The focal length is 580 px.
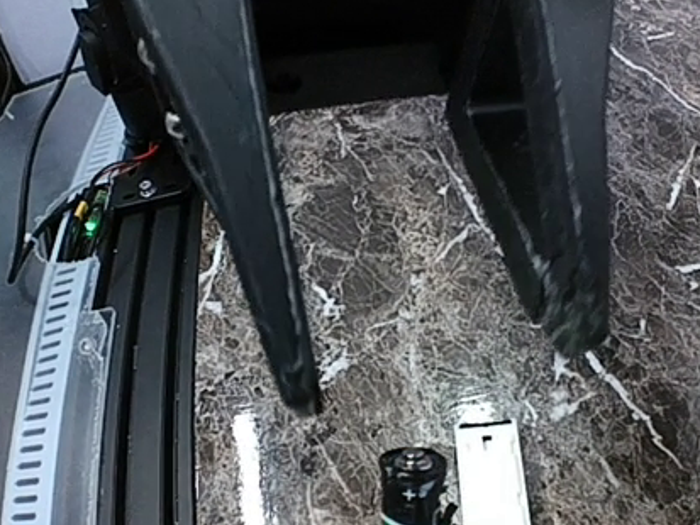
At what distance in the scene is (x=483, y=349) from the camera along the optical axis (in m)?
0.307

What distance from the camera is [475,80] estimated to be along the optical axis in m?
0.113

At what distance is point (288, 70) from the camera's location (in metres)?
0.122

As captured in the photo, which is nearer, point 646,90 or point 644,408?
point 644,408

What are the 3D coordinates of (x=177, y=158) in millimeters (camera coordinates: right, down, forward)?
(-141, -84, 455)

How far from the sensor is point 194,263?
15.22 inches

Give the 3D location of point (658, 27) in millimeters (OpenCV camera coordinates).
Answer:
(322, -251, 519)

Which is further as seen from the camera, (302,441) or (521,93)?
(302,441)

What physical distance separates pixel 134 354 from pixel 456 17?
30.2 cm

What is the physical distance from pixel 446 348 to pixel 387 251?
82mm

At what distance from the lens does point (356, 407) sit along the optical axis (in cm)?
29.8

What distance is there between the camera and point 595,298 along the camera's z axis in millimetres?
75

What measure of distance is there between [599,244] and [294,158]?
386 mm

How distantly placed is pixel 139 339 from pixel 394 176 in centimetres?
20.8

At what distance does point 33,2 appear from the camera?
22.79 inches

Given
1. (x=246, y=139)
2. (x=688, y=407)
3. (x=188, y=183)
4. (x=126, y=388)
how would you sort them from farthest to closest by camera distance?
(x=188, y=183), (x=126, y=388), (x=688, y=407), (x=246, y=139)

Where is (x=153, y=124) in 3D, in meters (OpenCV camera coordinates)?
(-0.166, -0.114, 0.461)

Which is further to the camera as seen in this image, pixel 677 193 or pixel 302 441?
pixel 677 193

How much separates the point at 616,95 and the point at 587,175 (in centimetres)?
43.7

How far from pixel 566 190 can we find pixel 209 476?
26.1cm

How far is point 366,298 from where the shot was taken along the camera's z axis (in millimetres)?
344

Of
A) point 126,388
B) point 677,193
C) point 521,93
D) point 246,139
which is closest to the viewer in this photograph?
point 246,139

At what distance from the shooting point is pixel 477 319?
0.322 m
